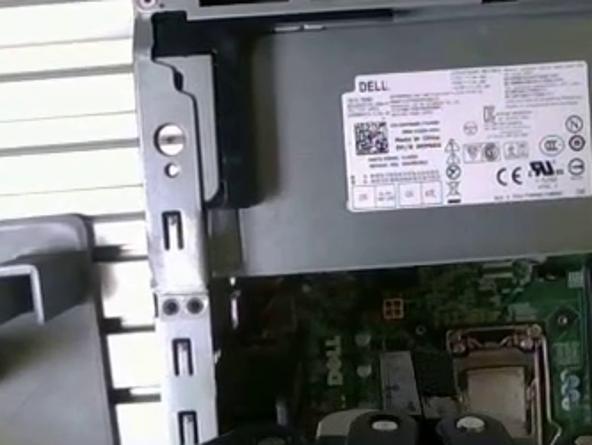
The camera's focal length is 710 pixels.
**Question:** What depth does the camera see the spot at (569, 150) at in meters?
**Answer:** It's 0.215m away.

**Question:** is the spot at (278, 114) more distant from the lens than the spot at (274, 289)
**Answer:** nope

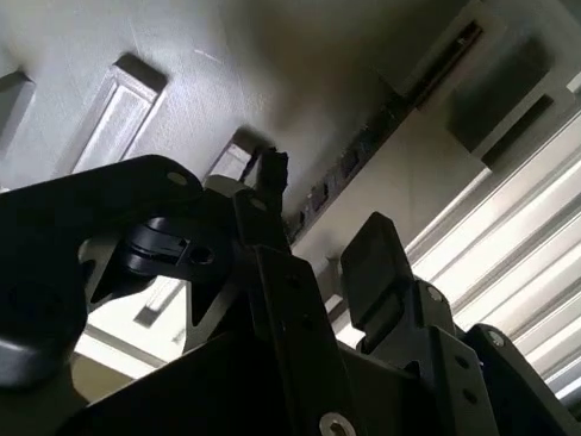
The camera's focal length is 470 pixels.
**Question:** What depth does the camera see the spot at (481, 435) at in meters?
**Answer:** It's 0.073m away.

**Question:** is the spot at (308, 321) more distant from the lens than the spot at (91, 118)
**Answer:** nope

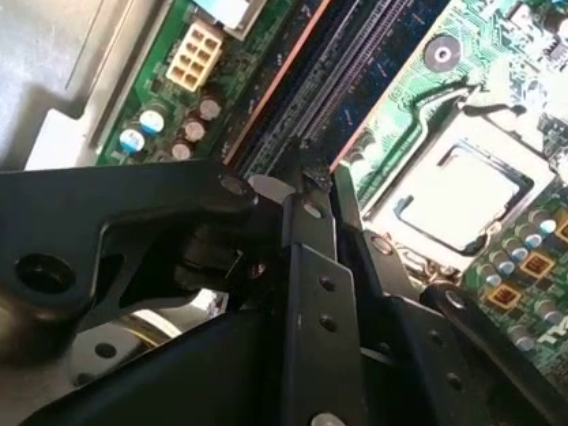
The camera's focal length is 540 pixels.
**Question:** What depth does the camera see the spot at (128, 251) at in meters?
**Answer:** It's 0.092m away.

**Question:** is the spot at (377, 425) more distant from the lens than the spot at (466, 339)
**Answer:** nope

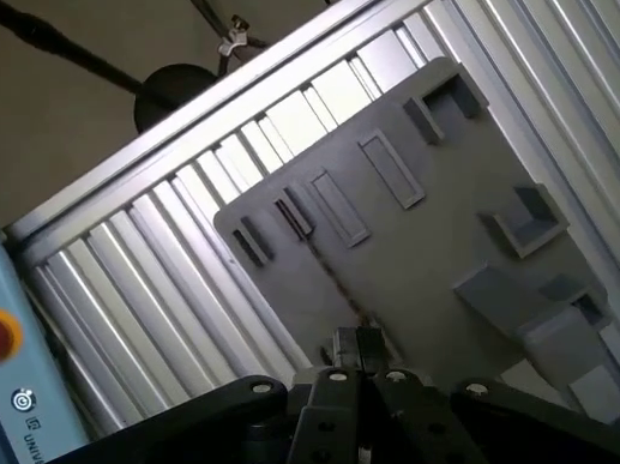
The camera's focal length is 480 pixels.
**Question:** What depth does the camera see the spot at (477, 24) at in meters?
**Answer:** It's 0.330m away.

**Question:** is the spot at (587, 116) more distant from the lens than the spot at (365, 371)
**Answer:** yep

